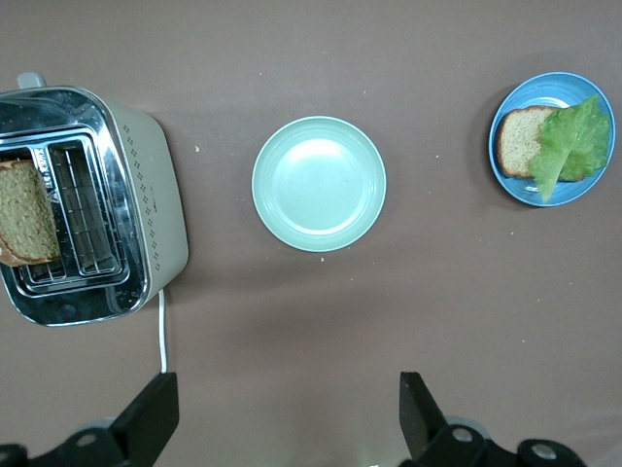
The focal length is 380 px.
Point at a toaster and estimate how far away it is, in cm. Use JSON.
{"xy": [100, 155], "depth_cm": 38.1}
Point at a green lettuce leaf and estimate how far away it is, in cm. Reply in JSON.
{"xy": [575, 131], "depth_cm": 54.5}
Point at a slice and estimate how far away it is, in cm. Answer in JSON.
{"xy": [29, 242], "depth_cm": 37.8}
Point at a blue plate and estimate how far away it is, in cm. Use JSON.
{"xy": [558, 88], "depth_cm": 56.6}
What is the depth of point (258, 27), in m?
0.54
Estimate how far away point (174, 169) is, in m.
0.56
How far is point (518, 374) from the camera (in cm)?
65.4
